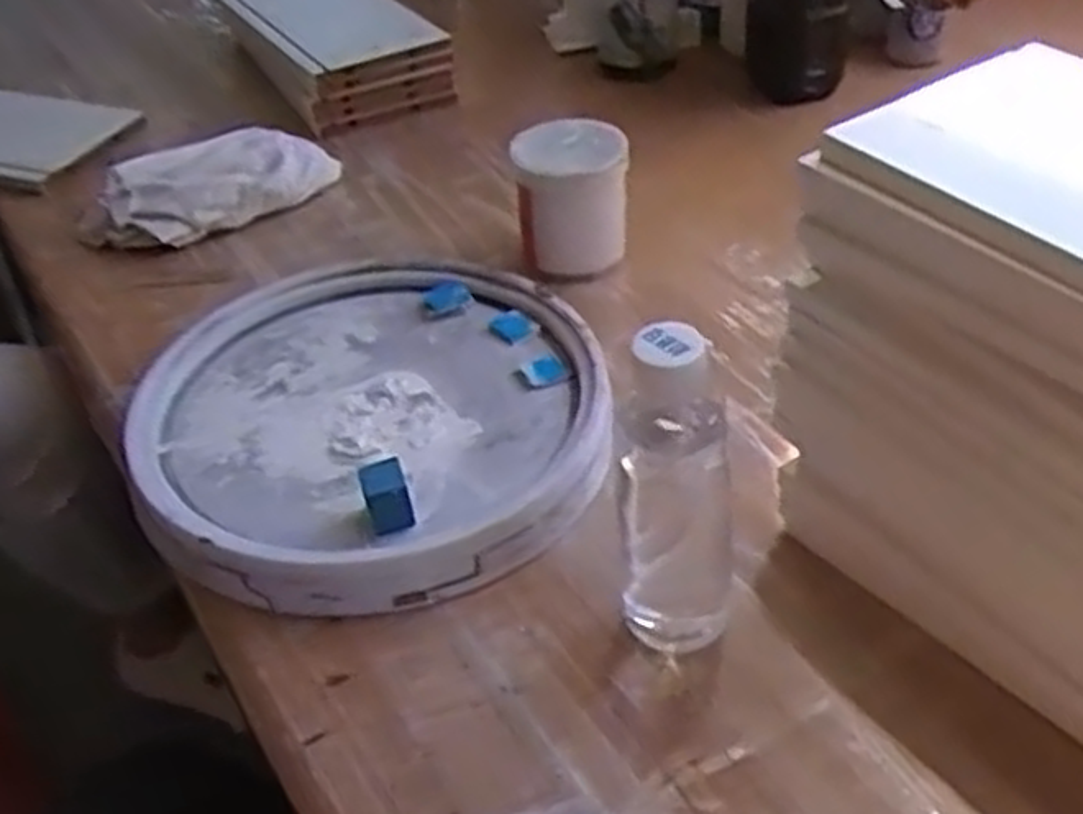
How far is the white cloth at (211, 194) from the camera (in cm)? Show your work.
Endpoints: (78, 229), (339, 161)
Real span: about 22.5 cm
Apparent span = sqrt((339 - 78)^2 + (229 - 161)^2) = 270 px
Focal length: about 1140 px
Depth = focal length * real span / apparent span = 1140 * 22.5 / 270 = 95.0 cm
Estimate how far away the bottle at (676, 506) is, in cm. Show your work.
Endpoints: (668, 320), (681, 652)
Real span: about 15.7 cm
Apparent span = sqrt((681 - 668)^2 + (652 - 320)^2) = 332 px
Depth = focal length * real span / apparent span = 1140 * 15.7 / 332 = 53.9 cm
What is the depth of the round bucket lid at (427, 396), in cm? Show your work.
Endpoints: (123, 431), (613, 431)
Real span: about 30.7 cm
Apparent span = 613 - 123 = 490 px
Depth = focal length * real span / apparent span = 1140 * 30.7 / 490 = 71.4 cm
